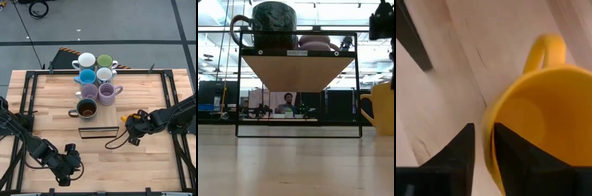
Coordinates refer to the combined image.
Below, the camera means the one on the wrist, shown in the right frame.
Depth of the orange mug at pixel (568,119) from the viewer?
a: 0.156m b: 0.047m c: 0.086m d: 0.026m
a
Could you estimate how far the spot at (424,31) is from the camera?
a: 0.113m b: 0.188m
b
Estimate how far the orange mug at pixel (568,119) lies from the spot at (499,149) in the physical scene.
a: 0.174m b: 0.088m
b
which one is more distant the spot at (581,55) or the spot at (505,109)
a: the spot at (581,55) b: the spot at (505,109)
a
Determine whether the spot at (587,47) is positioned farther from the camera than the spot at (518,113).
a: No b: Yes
b
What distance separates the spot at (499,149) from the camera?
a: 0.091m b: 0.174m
a
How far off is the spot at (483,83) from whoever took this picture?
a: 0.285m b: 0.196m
b
